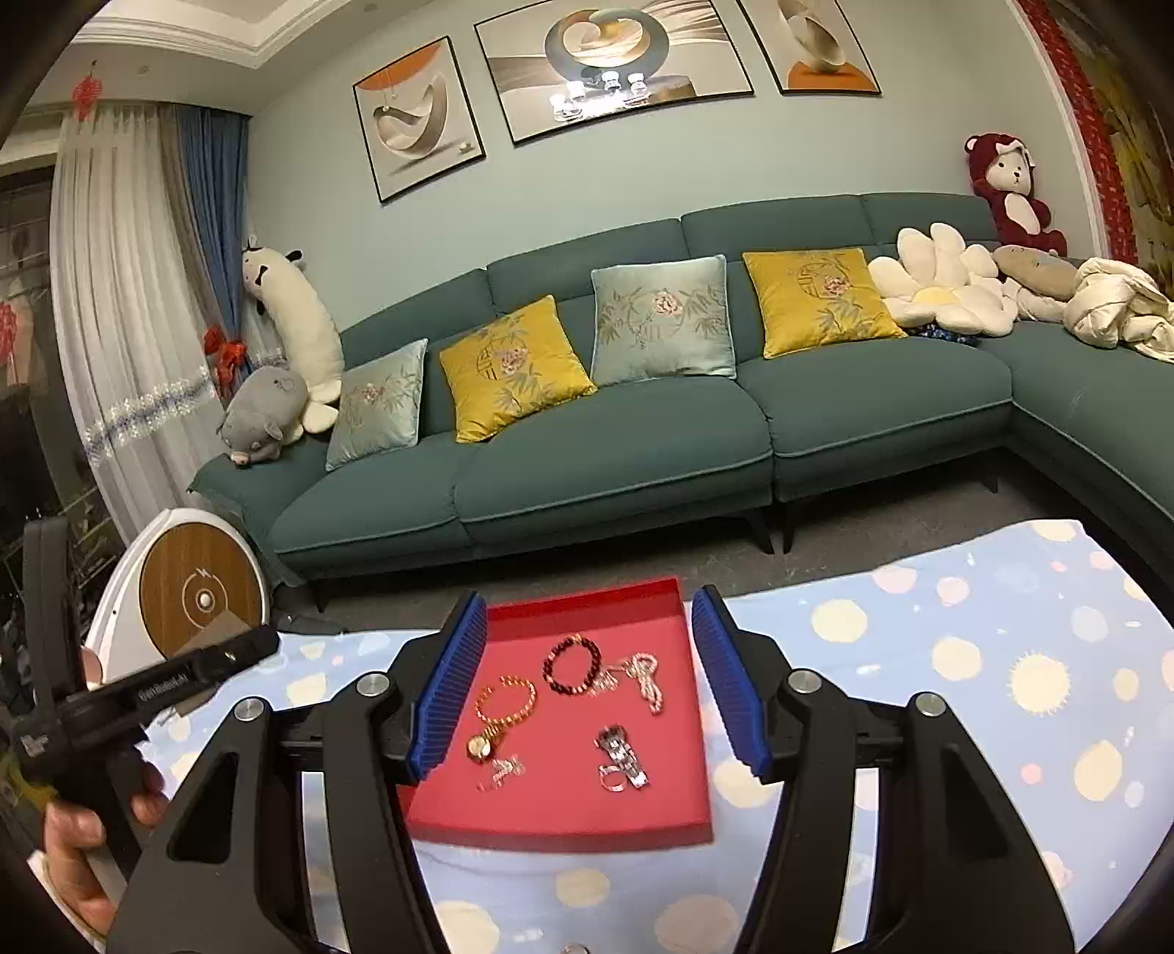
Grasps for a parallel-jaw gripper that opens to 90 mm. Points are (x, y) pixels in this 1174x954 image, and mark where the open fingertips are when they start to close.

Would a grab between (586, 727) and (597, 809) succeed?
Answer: No

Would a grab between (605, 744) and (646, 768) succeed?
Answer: No

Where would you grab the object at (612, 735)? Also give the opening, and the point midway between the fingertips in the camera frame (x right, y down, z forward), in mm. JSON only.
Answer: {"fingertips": [[602, 772], [646, 740]], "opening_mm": 41, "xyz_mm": [28, 207, 286]}

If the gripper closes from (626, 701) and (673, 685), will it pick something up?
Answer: Yes

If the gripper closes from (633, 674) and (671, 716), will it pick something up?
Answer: No

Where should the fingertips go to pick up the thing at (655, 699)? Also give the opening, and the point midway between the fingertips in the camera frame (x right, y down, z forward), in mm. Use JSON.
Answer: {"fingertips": [[624, 688], [668, 679]], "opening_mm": 38, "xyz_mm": [49, 172, 346]}

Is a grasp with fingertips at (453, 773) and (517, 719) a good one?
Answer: Yes

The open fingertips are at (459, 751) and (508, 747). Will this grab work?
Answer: Yes

